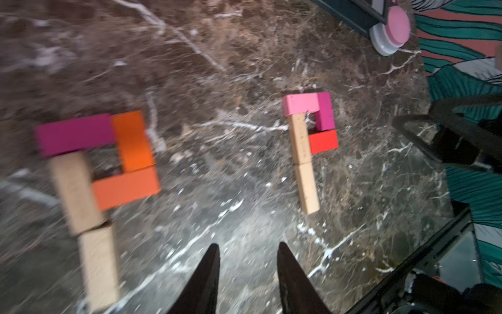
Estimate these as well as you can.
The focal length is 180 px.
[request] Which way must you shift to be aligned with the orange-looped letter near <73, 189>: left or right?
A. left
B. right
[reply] A
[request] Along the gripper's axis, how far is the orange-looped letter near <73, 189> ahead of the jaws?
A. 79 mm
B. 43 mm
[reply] A
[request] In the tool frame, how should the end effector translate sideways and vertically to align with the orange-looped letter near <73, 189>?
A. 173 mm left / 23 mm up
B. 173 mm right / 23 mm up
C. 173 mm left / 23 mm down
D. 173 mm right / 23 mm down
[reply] C
